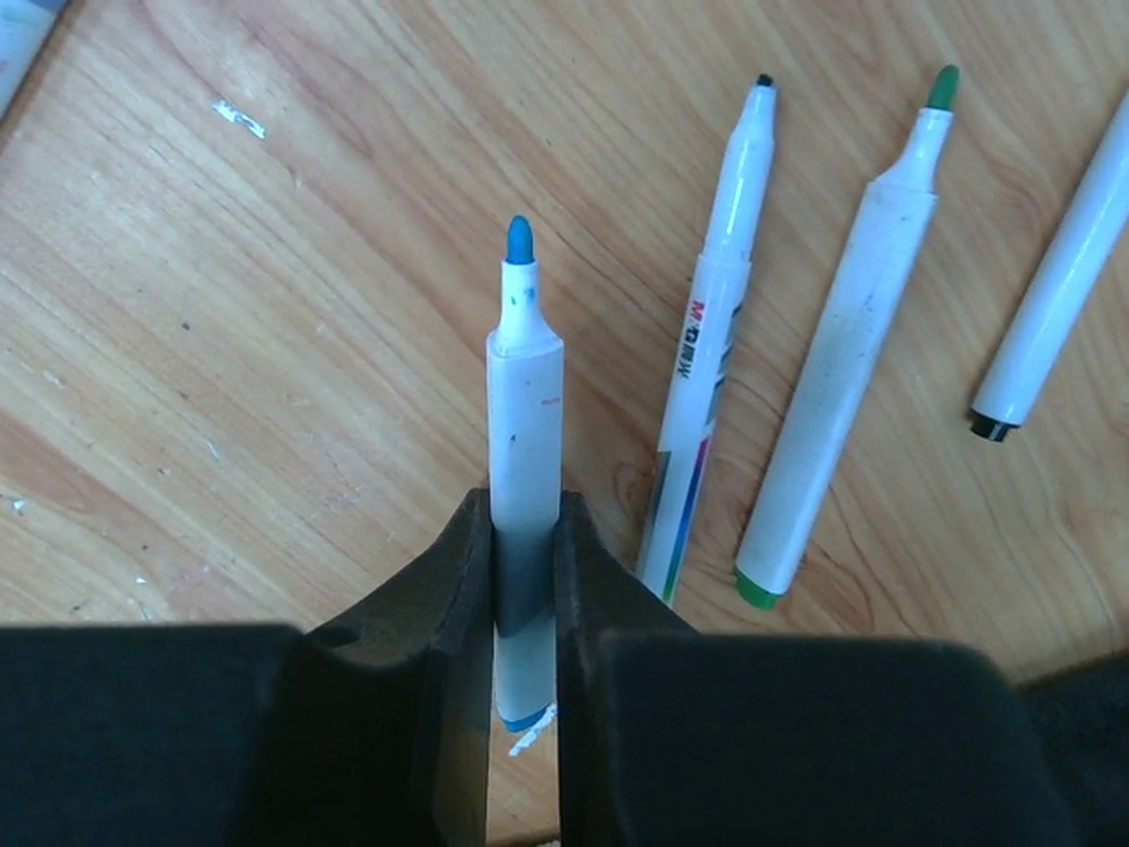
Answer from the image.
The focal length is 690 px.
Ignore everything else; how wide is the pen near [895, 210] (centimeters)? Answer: Close to 1.2 cm.
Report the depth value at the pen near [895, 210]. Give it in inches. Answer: Roughly 4.8 in.
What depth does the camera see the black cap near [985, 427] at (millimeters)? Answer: Maybe 142 mm.
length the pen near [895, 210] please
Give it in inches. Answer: Approximately 4.4 in.
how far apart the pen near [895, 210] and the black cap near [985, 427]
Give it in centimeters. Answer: Approximately 5.3 cm.
